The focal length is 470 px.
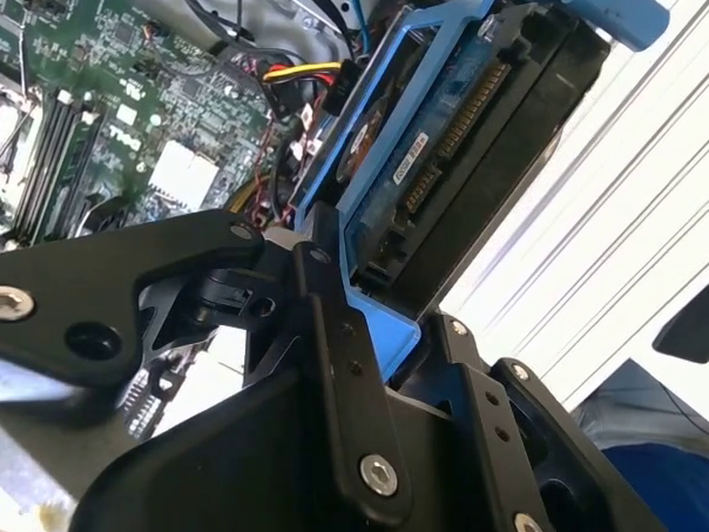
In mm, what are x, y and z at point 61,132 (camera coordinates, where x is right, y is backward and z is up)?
(-230, -360, 105)

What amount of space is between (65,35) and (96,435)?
38.9 cm

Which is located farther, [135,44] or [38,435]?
[135,44]

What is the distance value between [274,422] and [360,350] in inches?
0.85

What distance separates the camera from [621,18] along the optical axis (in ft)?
0.336

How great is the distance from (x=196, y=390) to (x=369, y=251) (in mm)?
210

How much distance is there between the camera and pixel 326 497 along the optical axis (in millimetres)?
61

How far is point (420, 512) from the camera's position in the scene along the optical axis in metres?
0.069

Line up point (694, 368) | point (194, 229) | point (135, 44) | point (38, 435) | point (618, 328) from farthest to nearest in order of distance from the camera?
point (694, 368)
point (618, 328)
point (135, 44)
point (194, 229)
point (38, 435)

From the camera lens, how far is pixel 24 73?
349 millimetres

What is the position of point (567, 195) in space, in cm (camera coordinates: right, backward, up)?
(18.5, -40.5, 6.1)

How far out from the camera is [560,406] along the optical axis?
107mm

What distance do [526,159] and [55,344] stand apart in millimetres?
104

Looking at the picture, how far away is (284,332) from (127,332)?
3.5 cm

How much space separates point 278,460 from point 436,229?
0.073 meters

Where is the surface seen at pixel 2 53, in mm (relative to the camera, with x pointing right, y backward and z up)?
(-270, -351, 163)

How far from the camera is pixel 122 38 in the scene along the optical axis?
1.128ft

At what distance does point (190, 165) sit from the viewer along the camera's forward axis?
0.374m

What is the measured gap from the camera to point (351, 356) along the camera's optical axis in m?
0.084

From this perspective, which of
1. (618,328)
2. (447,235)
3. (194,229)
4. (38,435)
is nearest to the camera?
(38,435)

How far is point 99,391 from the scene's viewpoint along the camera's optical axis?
6.1 cm

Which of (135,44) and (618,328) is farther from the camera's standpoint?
(618,328)

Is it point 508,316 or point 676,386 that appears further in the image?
point 676,386
